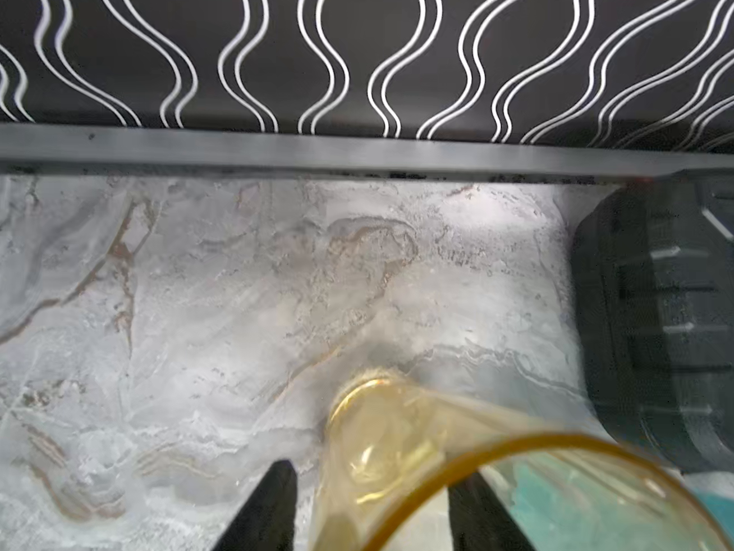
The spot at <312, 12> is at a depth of 17.2 cm.
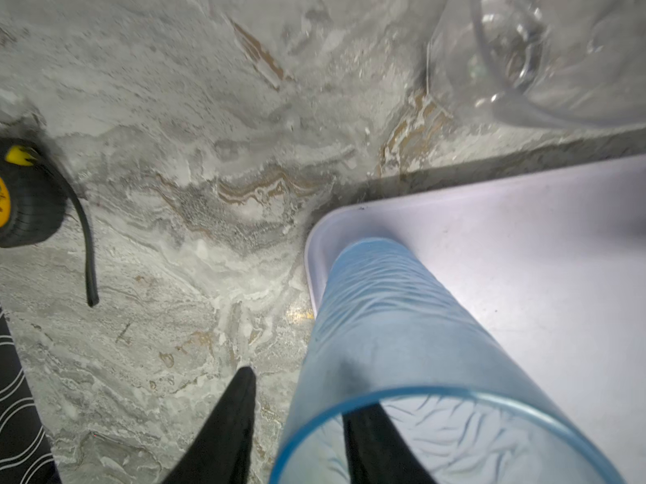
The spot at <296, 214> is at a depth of 19.7 cm.
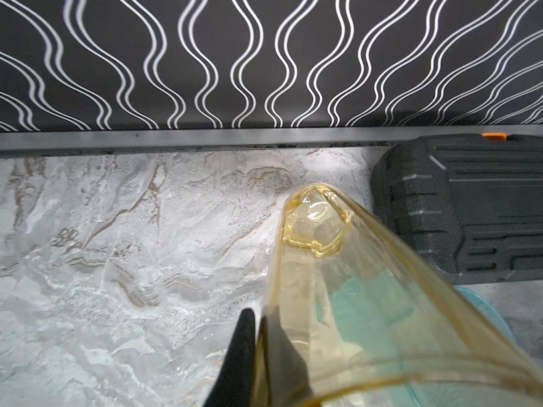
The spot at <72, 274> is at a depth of 22.0 cm.
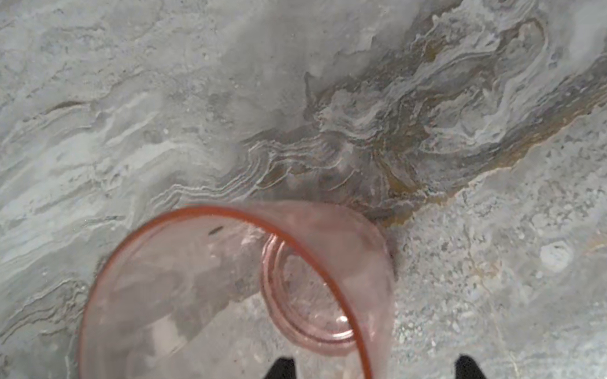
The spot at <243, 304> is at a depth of 18.1 cm.
